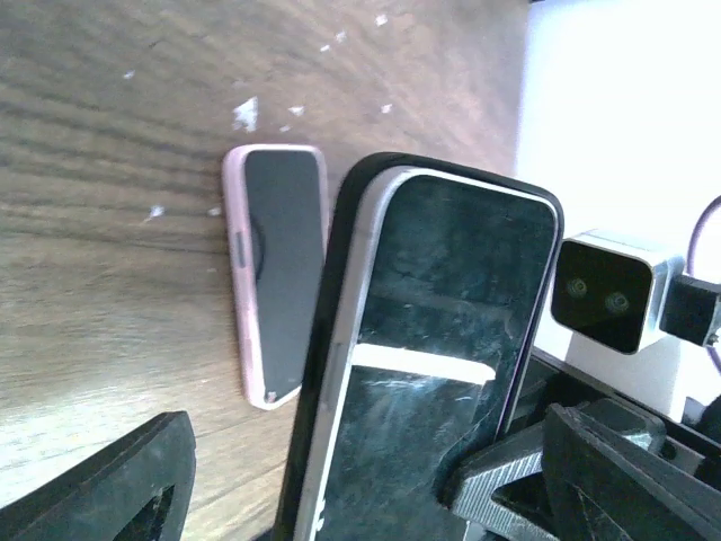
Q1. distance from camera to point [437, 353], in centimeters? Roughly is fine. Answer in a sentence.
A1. From where the picture was taken, point [437, 353] is about 12 centimeters away.

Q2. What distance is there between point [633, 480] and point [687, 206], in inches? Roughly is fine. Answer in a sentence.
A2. In the real scene, point [633, 480] and point [687, 206] are separated by 31 inches, point to point.

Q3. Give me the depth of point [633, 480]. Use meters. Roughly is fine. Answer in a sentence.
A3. The range from the camera to point [633, 480] is 0.06 meters.

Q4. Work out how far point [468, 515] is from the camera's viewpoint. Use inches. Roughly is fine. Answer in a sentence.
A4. Point [468, 515] appears at a camera distance of 5 inches.

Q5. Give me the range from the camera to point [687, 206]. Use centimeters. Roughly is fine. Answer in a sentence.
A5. Point [687, 206] has a depth from the camera of 68 centimeters.

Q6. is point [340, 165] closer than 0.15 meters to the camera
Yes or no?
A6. No.

